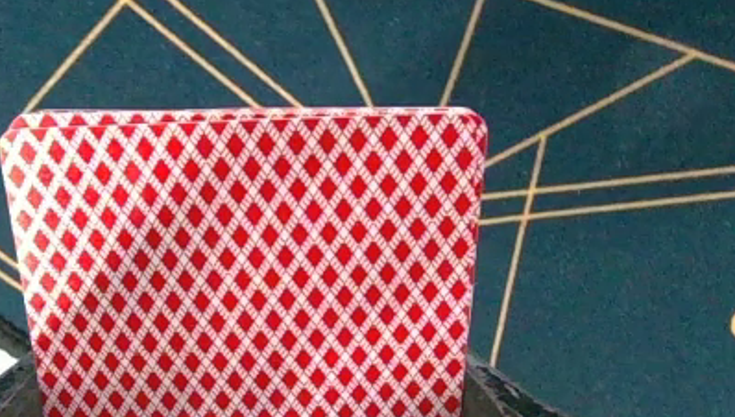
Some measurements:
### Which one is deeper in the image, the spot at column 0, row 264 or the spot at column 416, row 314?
spot at column 0, row 264

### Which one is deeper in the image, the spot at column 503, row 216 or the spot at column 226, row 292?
spot at column 503, row 216

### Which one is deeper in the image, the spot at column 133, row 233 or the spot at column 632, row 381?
spot at column 632, row 381

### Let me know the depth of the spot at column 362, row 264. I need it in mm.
110

